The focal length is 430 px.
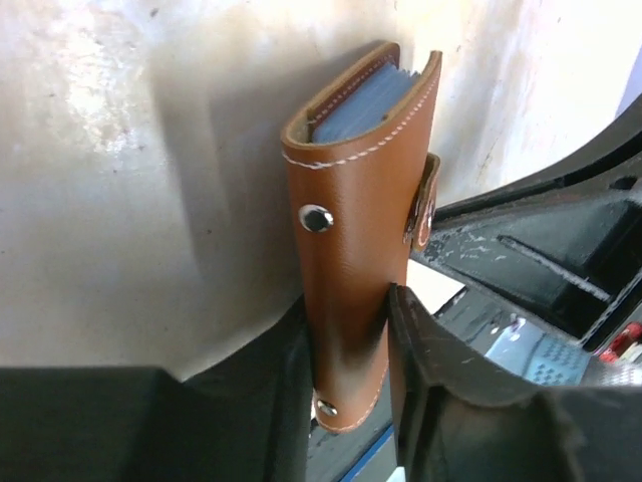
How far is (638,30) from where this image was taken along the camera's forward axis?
1.562 feet

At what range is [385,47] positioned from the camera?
12.2 centimetres

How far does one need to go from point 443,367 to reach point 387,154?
0.044m

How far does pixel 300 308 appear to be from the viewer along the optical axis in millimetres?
121

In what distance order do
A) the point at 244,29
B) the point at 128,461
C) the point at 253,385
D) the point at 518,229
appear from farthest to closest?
the point at 518,229, the point at 244,29, the point at 253,385, the point at 128,461

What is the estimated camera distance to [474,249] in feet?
0.545

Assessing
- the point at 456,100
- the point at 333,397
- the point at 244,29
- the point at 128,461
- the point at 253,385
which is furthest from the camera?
the point at 456,100

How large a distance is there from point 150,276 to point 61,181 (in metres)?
0.029

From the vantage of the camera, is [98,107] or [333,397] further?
[333,397]

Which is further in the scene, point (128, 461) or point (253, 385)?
point (253, 385)

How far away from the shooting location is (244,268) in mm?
123

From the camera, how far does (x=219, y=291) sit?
0.391 feet

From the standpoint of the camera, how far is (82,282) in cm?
9.0

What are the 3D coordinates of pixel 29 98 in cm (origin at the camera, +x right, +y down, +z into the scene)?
(-4.6, -2.2, 7.2)

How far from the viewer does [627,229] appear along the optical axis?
15.8cm

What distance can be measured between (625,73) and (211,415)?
2.137 ft

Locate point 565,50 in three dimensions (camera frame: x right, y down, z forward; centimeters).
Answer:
(16.7, -13.0, 28.0)

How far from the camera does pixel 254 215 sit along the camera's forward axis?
0.390 feet

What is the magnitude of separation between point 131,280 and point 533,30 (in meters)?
0.234

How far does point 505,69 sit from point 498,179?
0.076m

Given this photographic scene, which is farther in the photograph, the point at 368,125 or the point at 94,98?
the point at 368,125

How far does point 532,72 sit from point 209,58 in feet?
0.727

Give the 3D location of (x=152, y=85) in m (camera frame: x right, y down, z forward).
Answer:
(-0.032, -0.030, 0.086)
